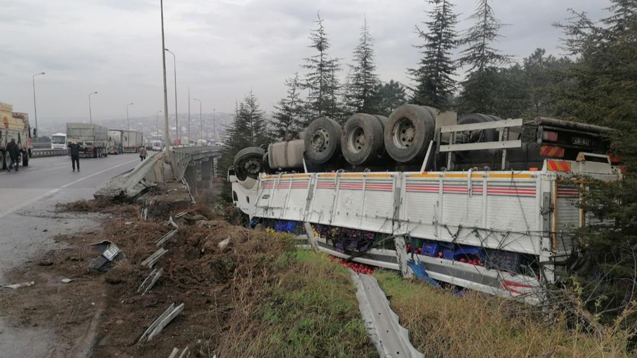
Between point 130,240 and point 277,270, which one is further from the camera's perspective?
point 130,240

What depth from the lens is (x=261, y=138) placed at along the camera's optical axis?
107 ft

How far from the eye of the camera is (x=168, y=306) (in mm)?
4285

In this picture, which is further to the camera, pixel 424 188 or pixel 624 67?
pixel 624 67

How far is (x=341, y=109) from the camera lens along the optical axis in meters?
25.6

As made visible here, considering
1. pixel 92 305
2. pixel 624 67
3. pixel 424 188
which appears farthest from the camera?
pixel 624 67

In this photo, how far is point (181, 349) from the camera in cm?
343

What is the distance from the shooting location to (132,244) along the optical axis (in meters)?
6.68

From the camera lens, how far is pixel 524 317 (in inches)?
171

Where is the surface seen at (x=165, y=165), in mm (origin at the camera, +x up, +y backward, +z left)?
(562, -16750, 6358)

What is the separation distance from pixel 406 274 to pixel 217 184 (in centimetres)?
3600

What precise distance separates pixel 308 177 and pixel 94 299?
5518 mm

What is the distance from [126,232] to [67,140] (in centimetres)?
3659

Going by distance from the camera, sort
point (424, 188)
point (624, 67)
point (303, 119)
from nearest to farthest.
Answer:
point (424, 188)
point (624, 67)
point (303, 119)

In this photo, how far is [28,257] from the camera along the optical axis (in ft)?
18.8

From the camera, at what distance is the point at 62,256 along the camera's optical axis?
19.1ft

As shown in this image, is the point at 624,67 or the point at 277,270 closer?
the point at 277,270

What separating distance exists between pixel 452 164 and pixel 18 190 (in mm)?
13362

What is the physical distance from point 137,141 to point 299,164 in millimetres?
58263

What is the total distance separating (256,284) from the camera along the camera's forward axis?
4914mm

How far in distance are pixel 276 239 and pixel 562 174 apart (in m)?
4.70

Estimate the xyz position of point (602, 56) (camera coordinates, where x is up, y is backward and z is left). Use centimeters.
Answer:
(404, -1325, -932)

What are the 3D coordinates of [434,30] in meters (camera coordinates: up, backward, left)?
(7.51, -20.36, -5.85)
